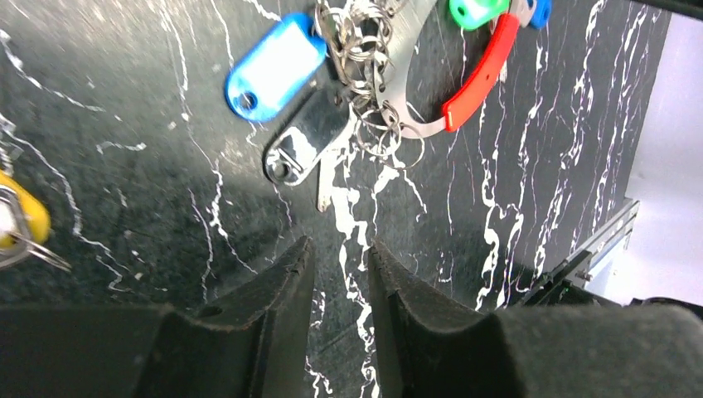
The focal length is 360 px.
Input: Which direction, left or right from the camera's perspective, does the green-tagged key at (467, 20) travel if someone pushes it directly away from the small blue-tagged key at (267, 78)?
Output: right
Input: If I exchange the positions of the green-tagged key at (467, 20) and the small blue-tagged key at (267, 78), which way does the green-tagged key at (467, 20) travel in this photo, left or right?
Output: left
